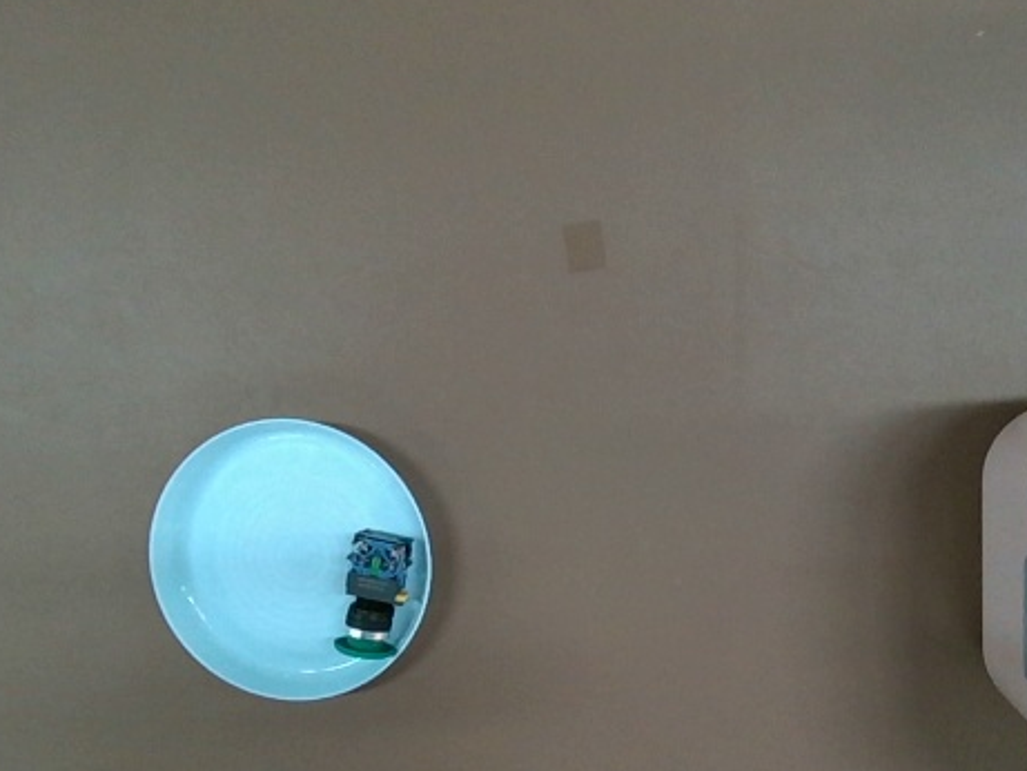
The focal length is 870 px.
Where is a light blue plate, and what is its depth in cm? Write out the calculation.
Pixel: (259, 515)
Opposite edges: (150, 559), (428, 559)
Size in the image = 428 - 150 = 278 px
Actual size: about 18.4 cm
Distance = focal length * actual size / size in the image = 870 * 18.4 / 278 = 57.6 cm
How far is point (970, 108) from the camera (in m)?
0.513
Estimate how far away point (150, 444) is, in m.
0.567
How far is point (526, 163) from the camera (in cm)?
53.0
